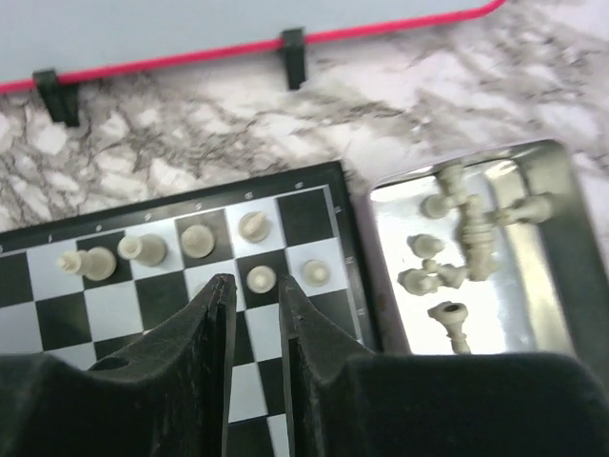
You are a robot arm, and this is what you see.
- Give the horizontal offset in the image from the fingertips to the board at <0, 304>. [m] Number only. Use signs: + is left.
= +0.161
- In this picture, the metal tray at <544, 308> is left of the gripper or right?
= right
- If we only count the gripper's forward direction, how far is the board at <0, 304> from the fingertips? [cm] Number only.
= 4.7
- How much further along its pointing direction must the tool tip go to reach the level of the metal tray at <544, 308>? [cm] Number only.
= 4.8
